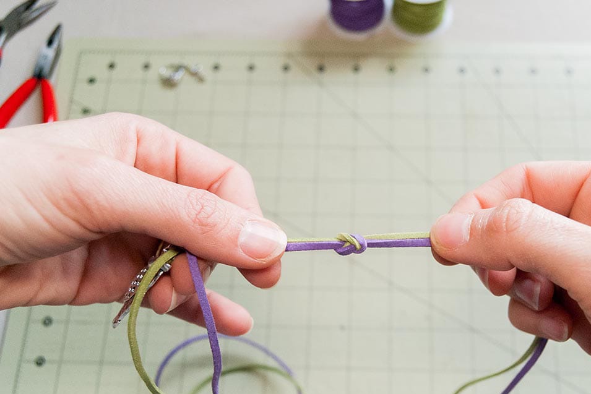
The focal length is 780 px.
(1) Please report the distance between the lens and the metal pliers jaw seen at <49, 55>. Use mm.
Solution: 445
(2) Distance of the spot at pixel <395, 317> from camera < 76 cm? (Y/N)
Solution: Y
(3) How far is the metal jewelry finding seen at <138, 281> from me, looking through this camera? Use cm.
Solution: 32.0
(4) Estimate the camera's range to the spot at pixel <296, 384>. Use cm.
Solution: 39.4
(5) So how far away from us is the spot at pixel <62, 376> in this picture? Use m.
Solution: 0.398
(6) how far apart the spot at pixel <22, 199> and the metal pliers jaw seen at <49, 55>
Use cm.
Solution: 18.5
